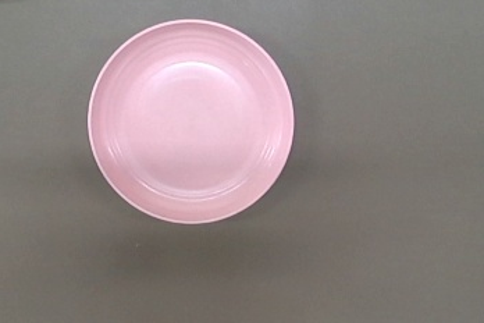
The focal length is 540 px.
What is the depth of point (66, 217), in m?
0.565
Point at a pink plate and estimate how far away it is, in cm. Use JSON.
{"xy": [189, 105], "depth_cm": 53.5}
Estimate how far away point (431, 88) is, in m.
0.533
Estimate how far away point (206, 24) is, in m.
0.502
